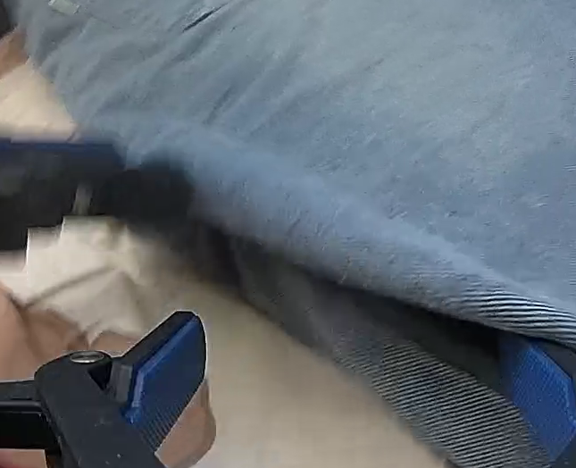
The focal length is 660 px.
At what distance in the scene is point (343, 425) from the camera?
0.193m

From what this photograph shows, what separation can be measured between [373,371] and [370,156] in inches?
3.36

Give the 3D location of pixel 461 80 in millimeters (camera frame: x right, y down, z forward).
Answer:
(66, -58, 247)

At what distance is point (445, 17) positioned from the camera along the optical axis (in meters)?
0.271

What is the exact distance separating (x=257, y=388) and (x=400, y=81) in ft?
0.426

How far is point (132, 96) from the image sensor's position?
1.006 feet

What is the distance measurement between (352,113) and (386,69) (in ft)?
0.086

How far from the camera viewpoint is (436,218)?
213 mm

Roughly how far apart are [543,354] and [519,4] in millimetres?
200

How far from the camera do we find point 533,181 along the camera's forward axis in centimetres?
20.9

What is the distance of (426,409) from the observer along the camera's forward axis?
0.173m

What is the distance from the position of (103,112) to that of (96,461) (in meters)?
0.257

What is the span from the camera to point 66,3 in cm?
38.8

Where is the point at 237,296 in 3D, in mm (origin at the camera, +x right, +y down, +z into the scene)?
(-18, 22, 239)

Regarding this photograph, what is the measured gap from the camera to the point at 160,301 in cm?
25.4

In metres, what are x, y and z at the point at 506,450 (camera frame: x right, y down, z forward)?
(0.048, 0.050, 0.141)

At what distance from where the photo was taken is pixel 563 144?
21.2cm

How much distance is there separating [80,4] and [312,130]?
0.211 metres
